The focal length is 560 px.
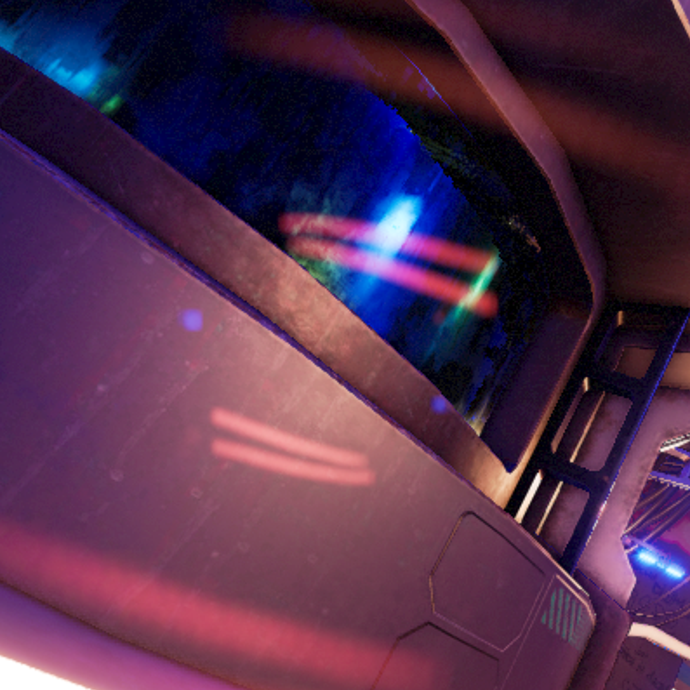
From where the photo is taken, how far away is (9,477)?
972 millimetres

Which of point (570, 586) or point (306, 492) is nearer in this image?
point (306, 492)

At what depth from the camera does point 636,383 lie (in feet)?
9.46

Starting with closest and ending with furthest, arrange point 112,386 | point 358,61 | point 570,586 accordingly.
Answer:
point 112,386
point 570,586
point 358,61

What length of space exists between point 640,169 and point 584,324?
863 mm

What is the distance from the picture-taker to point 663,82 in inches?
81.6

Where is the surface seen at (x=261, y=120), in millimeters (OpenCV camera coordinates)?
(-294, -776, 1967)

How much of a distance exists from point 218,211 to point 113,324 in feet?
2.40

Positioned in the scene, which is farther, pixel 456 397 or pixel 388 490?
pixel 456 397

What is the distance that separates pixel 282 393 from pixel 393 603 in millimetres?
622

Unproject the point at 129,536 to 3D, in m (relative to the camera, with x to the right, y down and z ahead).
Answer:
(-0.41, 0.36, 1.03)

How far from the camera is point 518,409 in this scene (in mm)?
2867

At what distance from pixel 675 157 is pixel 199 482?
2.25m

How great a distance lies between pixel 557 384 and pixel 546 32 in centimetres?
160

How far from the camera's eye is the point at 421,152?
2256 mm

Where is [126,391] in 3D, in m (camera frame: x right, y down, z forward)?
(-0.42, 0.09, 1.06)

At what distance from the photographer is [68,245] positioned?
104 centimetres

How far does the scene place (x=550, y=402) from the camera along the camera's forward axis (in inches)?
112

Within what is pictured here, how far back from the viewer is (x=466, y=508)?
1.47 m

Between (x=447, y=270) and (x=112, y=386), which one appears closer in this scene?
(x=112, y=386)

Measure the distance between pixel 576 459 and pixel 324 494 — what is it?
8.88 ft

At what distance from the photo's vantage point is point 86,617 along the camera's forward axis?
0.99 meters

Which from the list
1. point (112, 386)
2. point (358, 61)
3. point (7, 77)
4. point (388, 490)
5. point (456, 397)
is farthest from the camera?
point (456, 397)
